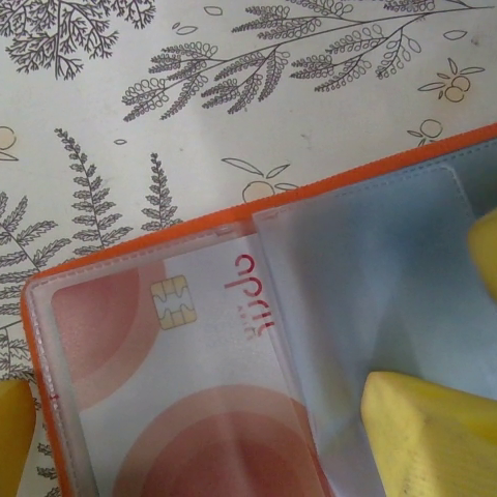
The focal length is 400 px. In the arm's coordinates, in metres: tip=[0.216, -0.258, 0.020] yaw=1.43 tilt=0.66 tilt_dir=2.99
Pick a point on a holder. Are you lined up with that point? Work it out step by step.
Holder: at (135, 243)
Spot straight below the gripper: (197, 396)
Offset right in the picture: about -0.017 m
Offset up in the picture: about 0.038 m
Picture right, in the arm's axes = (cos(yaw), sin(yaw)) = (cos(1.43), sin(1.43)) = (0.140, 0.990)
Picture up, in the arm's axes = (-sin(yaw), cos(yaw)) = (-0.990, 0.140)
Move = offset right * picture right + offset up * picture up = -0.017 * (0.140, 0.990) + 0.038 * (-0.990, 0.140) = (-0.040, -0.012) m
New position = tip + move = (0.216, -0.258) + (-0.040, -0.012) = (0.176, -0.270) m
Distance to move = sqrt((-0.040)^2 + (-0.012)^2) = 0.042 m
Lined up (within 0.02 m)? 0.042 >= 0.02, so no
